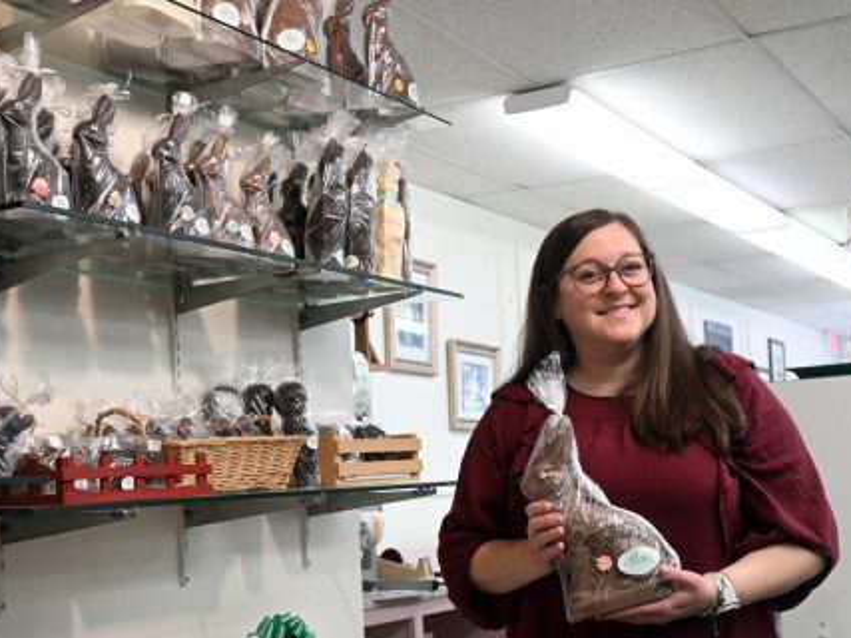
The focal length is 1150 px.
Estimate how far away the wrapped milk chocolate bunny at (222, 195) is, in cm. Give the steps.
Opposite edges: (216, 130), (243, 246)
Actual size ≈ 22.4 cm
Apparent size = √((243 − 216)² + (246 − 130)²) = 119 px
Distance = focal length × actual size ÷ apparent size = 1150 × 22.4 ÷ 119 = 216.5 cm
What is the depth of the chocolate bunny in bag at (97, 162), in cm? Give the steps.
Opposite edges: (105, 89), (131, 223)
Actual size ≈ 22.9 cm
Apparent size = √((131 − 105)² + (223 − 89)²) = 136 px
Distance = focal length × actual size ÷ apparent size = 1150 × 22.9 ÷ 136 = 193.6 cm
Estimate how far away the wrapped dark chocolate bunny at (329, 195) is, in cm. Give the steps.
Opposite edges: (335, 139), (321, 267)
Actual size ≈ 26.3 cm
Apparent size = √((335 − 321)² + (267 − 139)²) = 129 px
Distance = focal length × actual size ÷ apparent size = 1150 × 26.3 ÷ 129 = 234.5 cm
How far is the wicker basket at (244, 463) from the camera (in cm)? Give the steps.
Opposite edges: (164, 445), (305, 443)
Actual size ≈ 26.4 cm
Apparent size = √((305 − 164)² + (445 − 443)²) = 141 px
Distance = focal length × actual size ÷ apparent size = 1150 × 26.4 ÷ 141 = 215.3 cm
